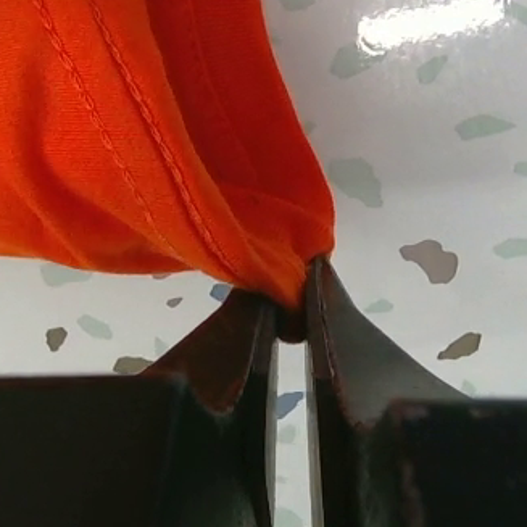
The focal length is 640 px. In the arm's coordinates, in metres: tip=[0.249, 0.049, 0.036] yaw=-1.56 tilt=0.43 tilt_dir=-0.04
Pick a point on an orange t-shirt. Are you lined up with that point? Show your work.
Orange t-shirt: at (0, 84)
Spot straight below the gripper: (291, 244)
Offset right in the picture ≈ -0.060 m
Offset up in the picture ≈ 0.045 m
Picture right, in the arm's axes = (cos(yaw), sin(yaw)) = (cos(-1.56), sin(-1.56)) = (0.011, -1.000)
Picture up, in the arm's axes = (-sin(yaw), cos(yaw)) = (1.000, 0.011)
Move = offset right × picture right + offset up × picture up = -0.060 × (0.011, -1.000) + 0.045 × (1.000, 0.011) = (0.044, 0.060) m
New position = tip + move = (0.249, 0.049) + (0.044, 0.060) = (0.293, 0.109) m
Length of the move = √(0.044² + 0.060²) = 0.074 m
Lined up (within 0.02 m)? 0.074 ≥ 0.02, so no
